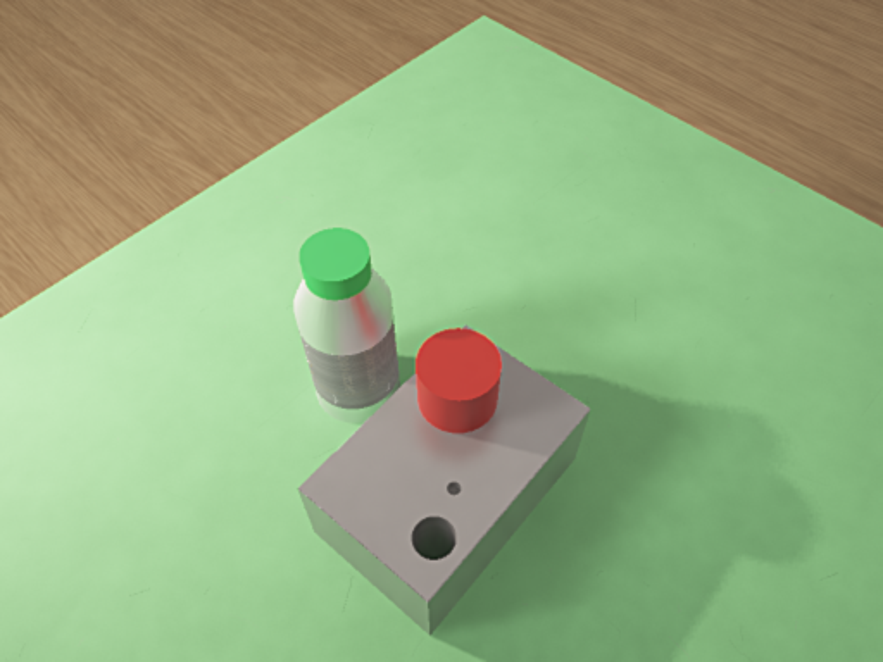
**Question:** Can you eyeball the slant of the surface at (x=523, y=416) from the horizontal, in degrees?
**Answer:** About 0°.

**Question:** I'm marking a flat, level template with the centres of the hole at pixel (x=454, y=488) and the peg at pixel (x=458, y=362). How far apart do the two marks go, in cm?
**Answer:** About 4.4 cm.

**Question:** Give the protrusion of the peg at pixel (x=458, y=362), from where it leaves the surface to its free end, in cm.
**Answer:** About 2.9 cm.

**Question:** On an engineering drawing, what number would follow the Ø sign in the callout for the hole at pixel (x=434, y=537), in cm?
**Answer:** About 1.8 cm.

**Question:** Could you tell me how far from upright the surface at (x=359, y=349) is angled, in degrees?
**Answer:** About 1°.

